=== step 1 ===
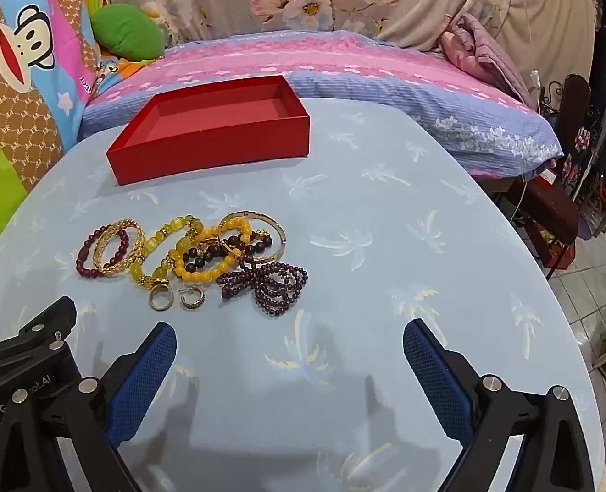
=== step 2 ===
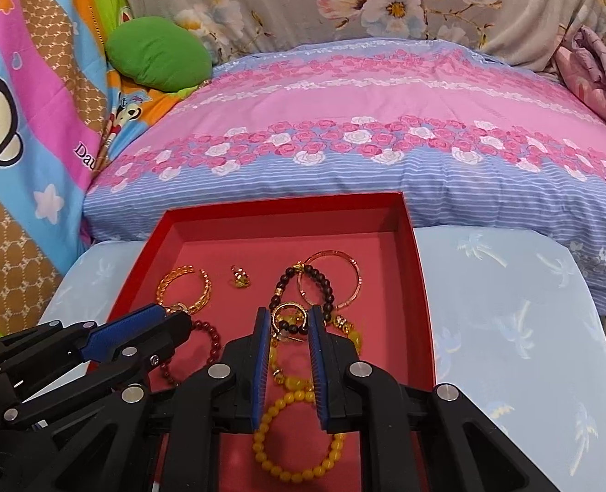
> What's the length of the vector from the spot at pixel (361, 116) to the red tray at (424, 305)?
~32.6cm
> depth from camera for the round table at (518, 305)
About 18.8cm from the camera.
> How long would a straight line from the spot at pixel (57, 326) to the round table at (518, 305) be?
Somewhere around 32.9cm.
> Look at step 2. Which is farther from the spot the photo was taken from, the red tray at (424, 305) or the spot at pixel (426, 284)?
The spot at pixel (426, 284) is the farther one.
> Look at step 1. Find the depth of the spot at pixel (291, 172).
I'd say 30.0cm.
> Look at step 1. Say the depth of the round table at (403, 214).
Its depth is about 25.6cm.
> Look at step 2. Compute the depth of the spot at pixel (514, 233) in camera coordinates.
24.2cm or so.
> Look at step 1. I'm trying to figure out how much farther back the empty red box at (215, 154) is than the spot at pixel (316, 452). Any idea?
By about 17.6cm.
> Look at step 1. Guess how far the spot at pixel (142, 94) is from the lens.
I'd say 47.6cm.
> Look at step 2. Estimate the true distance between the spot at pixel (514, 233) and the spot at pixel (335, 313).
Roughly 21.3cm.
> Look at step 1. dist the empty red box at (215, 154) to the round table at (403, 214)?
Around 21.1cm.
